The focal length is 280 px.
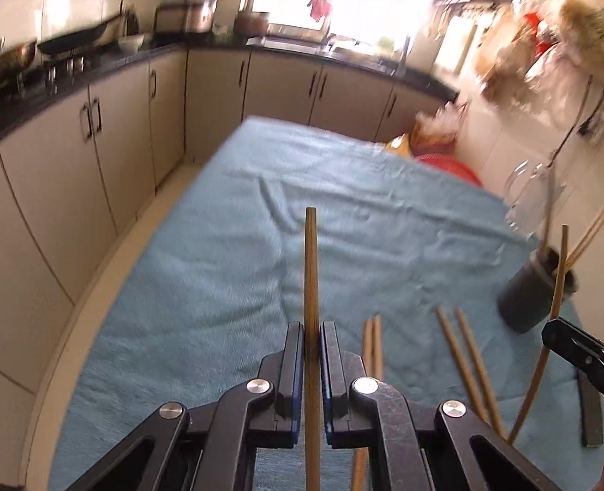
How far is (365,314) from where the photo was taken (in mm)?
263

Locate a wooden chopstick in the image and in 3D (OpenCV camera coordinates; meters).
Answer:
(311, 272), at (0.005, 0.013, 0.136)

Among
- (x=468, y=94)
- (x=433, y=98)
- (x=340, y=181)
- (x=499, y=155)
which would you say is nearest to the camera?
(x=340, y=181)

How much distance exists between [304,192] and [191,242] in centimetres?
17.2

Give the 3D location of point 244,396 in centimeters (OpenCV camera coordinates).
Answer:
(-1.7, 4.5, 7.5)

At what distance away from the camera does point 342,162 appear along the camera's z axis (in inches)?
18.69

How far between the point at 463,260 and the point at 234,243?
0.309 m

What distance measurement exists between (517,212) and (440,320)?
39.8cm

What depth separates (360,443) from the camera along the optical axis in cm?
6.6

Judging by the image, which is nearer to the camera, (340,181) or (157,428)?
(157,428)

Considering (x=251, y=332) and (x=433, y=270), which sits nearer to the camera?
(x=251, y=332)

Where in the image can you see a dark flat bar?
(591, 410)

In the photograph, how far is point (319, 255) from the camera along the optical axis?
30.7 cm

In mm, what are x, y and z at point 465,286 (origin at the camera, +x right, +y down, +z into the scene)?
(213, 52, 322)

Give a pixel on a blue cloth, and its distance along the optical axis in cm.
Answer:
(222, 248), 28.4 cm

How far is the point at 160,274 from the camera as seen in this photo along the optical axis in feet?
0.799

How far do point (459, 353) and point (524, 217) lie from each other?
41.6 cm

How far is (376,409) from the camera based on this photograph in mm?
68

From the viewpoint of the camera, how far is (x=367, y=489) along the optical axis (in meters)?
0.146

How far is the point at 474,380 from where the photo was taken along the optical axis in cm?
22.6
